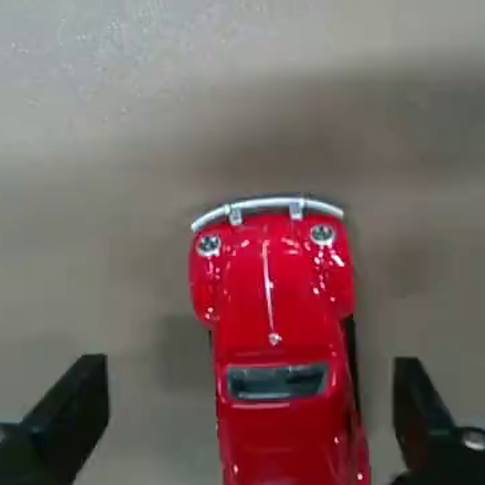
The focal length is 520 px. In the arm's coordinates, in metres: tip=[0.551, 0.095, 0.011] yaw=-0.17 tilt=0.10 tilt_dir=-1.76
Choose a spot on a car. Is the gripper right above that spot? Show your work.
Car: at (271, 259)
Where the gripper would land: (253, 366)
Gap right in the picture ≈ 0.006 m
Gap up in the picture ≈ 0.038 m
Picture right, in the arm's axes = (cos(yaw), sin(yaw)) = (cos(-0.17), sin(-0.17)) = (0.986, -0.169)
Picture up, in the arm's axes = (-sin(yaw), cos(yaw)) = (0.169, 0.986)
Move = gap right × picture right + gap up × picture up = 0.006 × (0.986, -0.169) + 0.038 × (0.169, 0.986) = (0.012, 0.036) m
Target = tip + move = (0.551, 0.095) + (0.012, 0.036) = (0.563, 0.131) m
Length of the move = √(0.012² + 0.036²) = 0.038 m
Lined up (within 0.02 m)? 0.038 ≥ 0.02, so no
